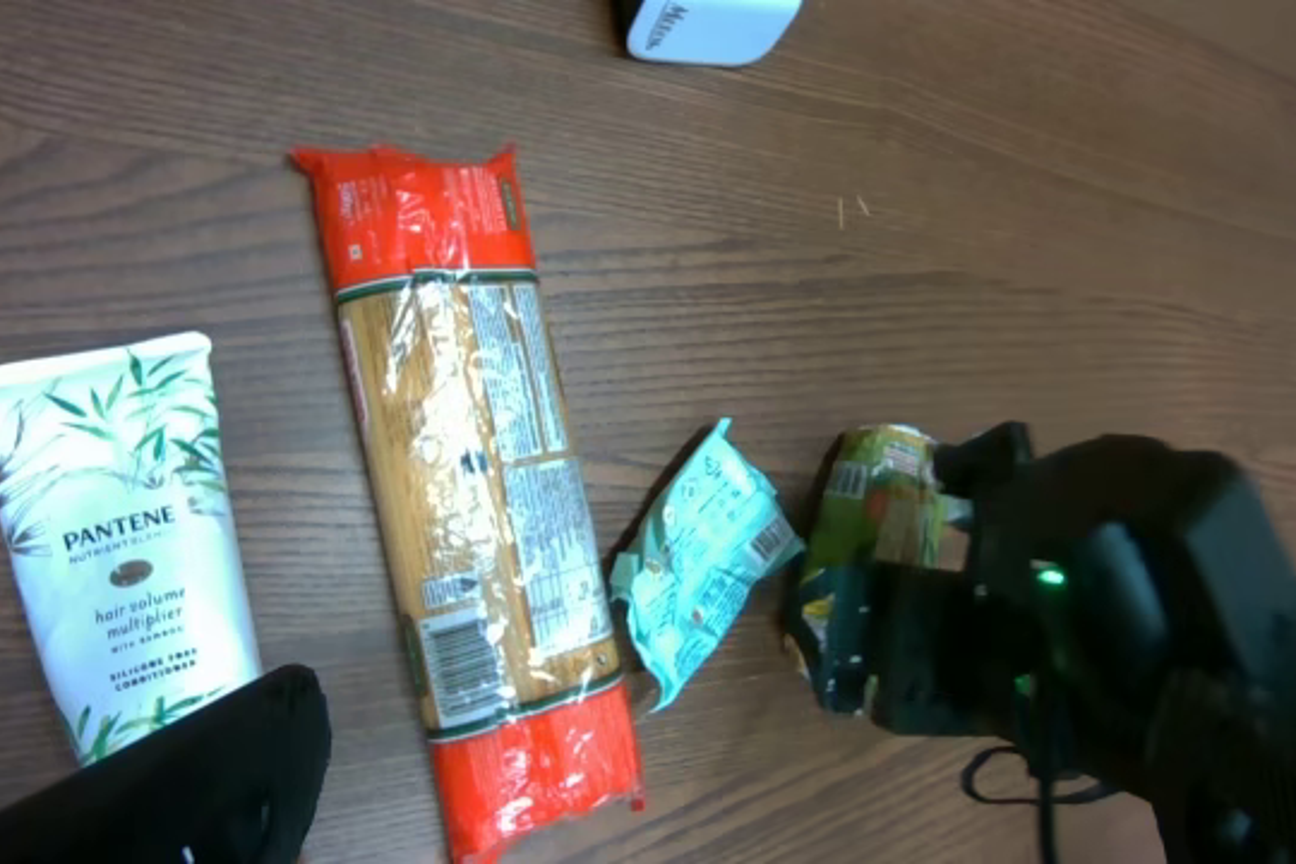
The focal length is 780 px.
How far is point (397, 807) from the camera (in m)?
0.319
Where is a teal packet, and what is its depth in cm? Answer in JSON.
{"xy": [714, 543], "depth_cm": 37.5}
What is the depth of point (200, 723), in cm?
7.6
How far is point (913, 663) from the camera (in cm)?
31.2
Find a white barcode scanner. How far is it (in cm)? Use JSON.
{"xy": [726, 39], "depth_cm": 41.4}
